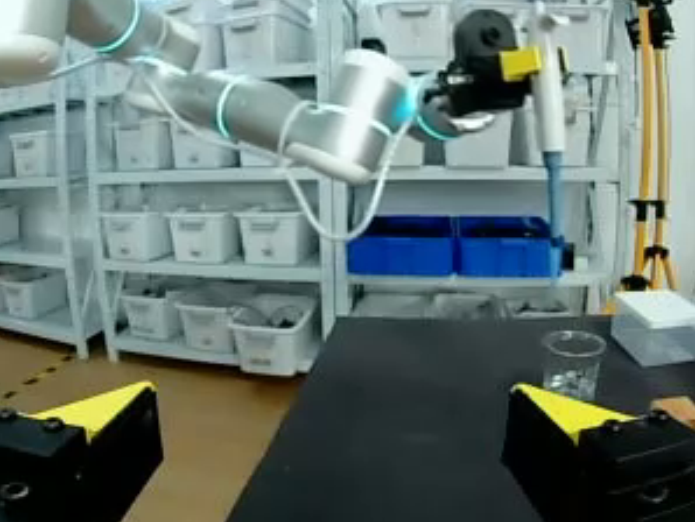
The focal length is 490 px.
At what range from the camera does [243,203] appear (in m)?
2.479

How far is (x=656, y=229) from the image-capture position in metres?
1.830

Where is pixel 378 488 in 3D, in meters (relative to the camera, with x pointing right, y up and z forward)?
(0.028, -0.196, 0.392)

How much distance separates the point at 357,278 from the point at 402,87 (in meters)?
1.375

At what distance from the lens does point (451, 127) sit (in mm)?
587

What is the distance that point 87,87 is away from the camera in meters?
2.022

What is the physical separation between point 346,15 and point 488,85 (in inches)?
70.37

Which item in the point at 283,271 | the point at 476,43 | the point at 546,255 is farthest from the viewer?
the point at 283,271

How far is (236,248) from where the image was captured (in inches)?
86.81

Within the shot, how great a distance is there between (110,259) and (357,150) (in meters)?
1.961

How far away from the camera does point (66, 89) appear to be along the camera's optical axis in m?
2.066

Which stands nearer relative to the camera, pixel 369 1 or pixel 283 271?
pixel 283 271

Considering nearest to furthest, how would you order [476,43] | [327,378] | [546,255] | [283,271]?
[476,43] < [327,378] < [546,255] < [283,271]

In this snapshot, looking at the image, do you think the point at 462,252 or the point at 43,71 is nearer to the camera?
the point at 43,71

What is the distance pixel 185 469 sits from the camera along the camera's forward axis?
59.83 inches

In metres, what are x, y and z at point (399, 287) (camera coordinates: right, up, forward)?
(0.246, -0.127, 2.310)

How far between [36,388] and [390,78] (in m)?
2.217

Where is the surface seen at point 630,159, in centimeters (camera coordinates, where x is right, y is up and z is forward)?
(112.9, 37.9, 169.4)

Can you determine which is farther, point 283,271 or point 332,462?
point 283,271

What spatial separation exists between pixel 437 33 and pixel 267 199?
3.917ft

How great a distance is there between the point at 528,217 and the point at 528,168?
0.590m

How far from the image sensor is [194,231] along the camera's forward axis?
207.7 centimetres

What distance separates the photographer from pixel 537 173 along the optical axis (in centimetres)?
173.1
